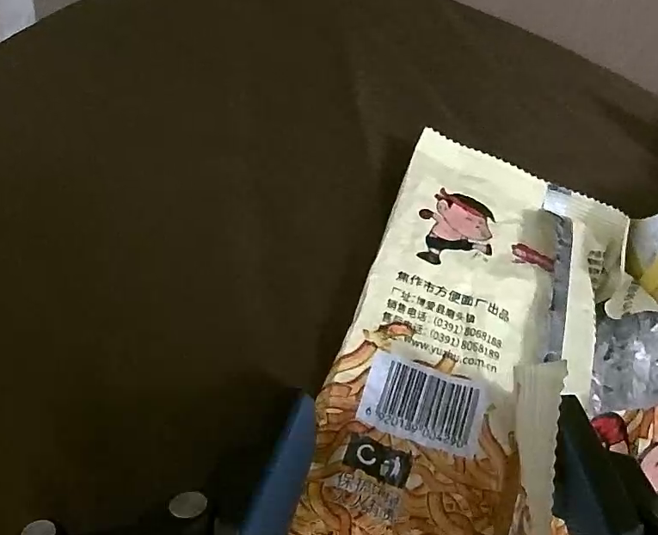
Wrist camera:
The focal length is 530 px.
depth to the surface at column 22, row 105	7.6 inches.
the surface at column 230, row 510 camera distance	3.1 inches.
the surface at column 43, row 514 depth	4.1 inches.
